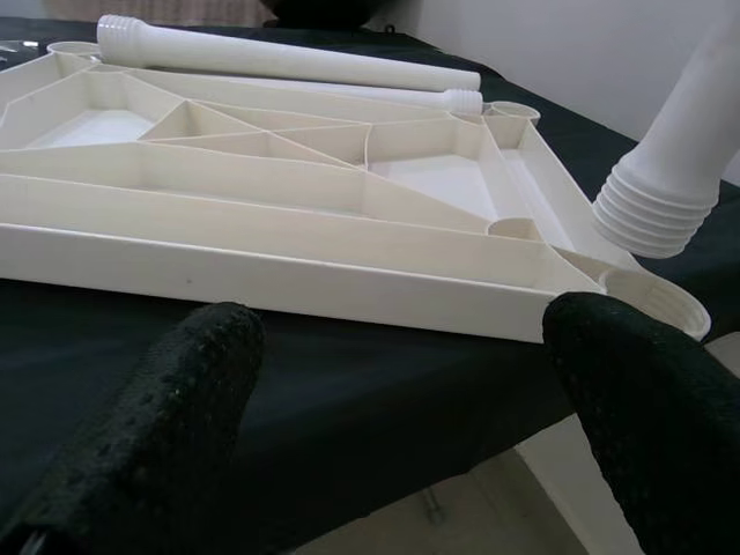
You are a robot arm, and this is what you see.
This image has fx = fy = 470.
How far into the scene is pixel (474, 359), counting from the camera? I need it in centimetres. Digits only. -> 23.7
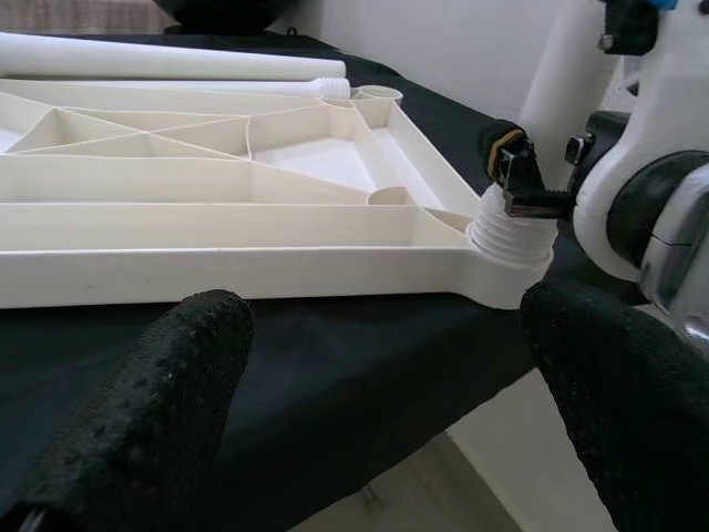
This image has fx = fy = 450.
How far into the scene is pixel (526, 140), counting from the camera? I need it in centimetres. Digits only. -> 21.4
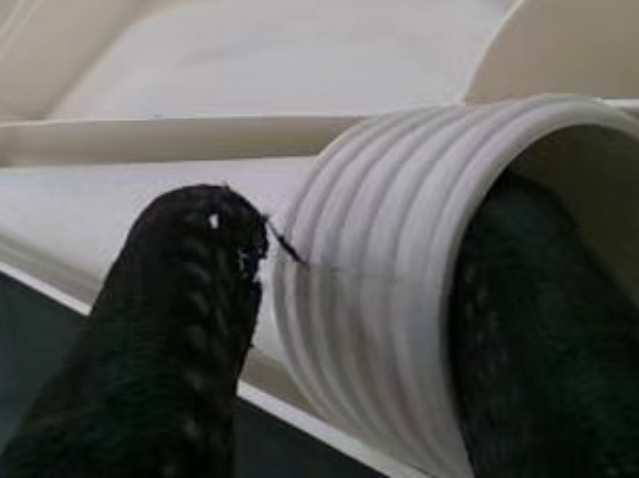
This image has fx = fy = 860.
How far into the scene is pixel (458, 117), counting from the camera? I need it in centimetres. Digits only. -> 9.1
